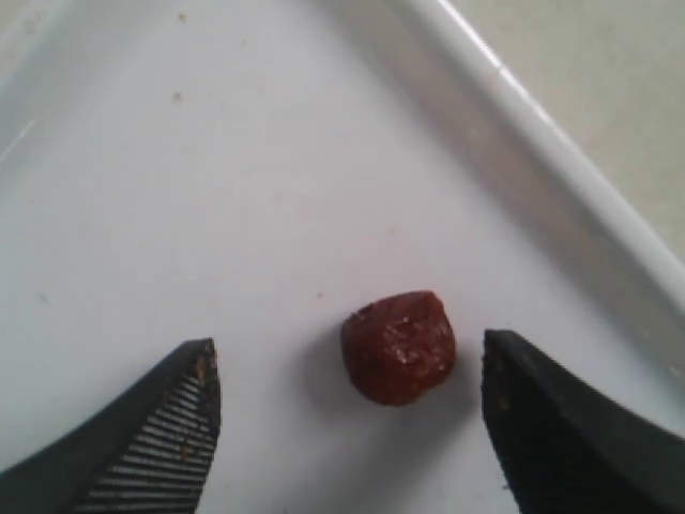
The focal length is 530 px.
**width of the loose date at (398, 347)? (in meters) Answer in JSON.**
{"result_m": 0.026}

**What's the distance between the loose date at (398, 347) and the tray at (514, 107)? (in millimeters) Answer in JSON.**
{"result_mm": 58}

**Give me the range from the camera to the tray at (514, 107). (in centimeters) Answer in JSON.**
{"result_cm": 11.6}

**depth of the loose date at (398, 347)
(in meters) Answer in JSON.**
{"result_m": 0.111}

